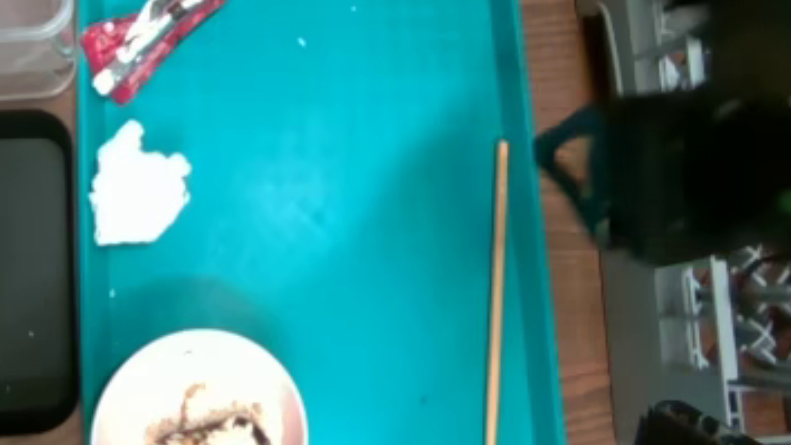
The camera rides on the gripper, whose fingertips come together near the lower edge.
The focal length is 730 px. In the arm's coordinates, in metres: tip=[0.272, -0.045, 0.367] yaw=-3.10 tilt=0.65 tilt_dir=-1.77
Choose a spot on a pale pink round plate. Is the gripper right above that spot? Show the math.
Pale pink round plate: pixel (208, 358)
Where the gripper would land: (188, 330)
Gap right in the image ≈ 0.013 m
Gap up in the image ≈ -0.018 m
Image right, in the arm's axes = (cos(yaw), sin(yaw)) = (cos(-3.10), sin(-3.10)) = (-0.999, -0.042)
Image up, in the arm's axes = (-sin(yaw), cos(yaw)) = (0.042, -0.999)
Move = gap right × image right + gap up × image up = 0.013 × (-0.999, -0.042) + (-0.018) × (0.042, -0.999) = (-0.014, 0.017) m
Goal = tip + move = (0.272, -0.045) + (-0.014, 0.017) = (0.258, -0.028) m
Length of the move = √((-0.014)² + 0.017²) = 0.022 m
Lined up (within 0.02 m)? 0.022 ≥ 0.02, so no
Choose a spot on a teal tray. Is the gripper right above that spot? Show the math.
Teal tray: pixel (338, 99)
Where the gripper would land: (188, 330)
Gap right in the image ≈ 0.098 m
Gap up in the image ≈ 0.153 m
Image right, in the arm's axes = (cos(yaw), sin(yaw)) = (cos(-3.10), sin(-3.10)) = (-0.999, -0.042)
Image up, in the arm's axes = (-sin(yaw), cos(yaw)) = (0.042, -0.999)
Move = gap right × image right + gap up × image up = 0.098 × (-0.999, -0.042) + 0.153 × (0.042, -0.999) = (-0.091, -0.157) m
Goal = tip + move = (0.272, -0.045) + (-0.091, -0.157) = (0.181, -0.202) m
Length of the move = √((-0.091)² + (-0.157)²) = 0.181 m
Lined up (within 0.02 m)? 0.181 ≥ 0.02, so no
